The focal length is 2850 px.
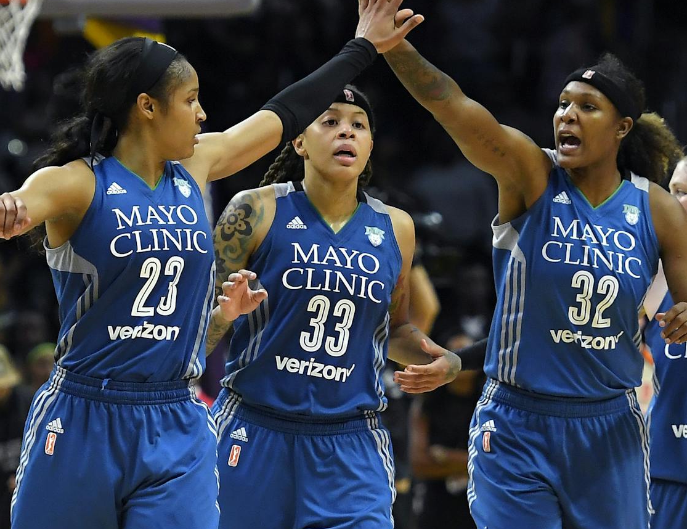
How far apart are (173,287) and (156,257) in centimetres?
13

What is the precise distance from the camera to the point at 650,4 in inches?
1316

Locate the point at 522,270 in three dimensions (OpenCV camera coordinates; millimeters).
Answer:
(655, 24, 10453)

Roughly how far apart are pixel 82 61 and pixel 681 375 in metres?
16.6

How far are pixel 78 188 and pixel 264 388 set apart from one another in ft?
5.52

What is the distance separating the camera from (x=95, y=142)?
30.8ft

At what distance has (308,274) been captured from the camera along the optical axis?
1040 centimetres

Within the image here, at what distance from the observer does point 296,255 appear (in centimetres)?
1050

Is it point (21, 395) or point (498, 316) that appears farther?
point (21, 395)

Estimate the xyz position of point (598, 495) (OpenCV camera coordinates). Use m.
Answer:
(0.92, 0.83, 10.26)

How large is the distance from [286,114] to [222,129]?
63.3 feet

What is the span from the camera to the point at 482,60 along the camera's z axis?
3059cm

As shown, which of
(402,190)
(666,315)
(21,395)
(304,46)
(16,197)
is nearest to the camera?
(16,197)

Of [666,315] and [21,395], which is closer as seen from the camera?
[666,315]

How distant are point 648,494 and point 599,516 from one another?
0.54m

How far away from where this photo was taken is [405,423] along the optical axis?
1587 cm

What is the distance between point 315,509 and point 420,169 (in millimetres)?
17913

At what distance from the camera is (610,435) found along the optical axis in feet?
34.0

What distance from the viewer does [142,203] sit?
9.13 meters

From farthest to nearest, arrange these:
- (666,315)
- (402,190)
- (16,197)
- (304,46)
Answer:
(304,46)
(402,190)
(666,315)
(16,197)

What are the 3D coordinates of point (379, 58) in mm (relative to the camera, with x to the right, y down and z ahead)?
(377, -2175, 30140)

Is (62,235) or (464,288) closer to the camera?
(62,235)

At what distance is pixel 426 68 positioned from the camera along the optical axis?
10.4 metres
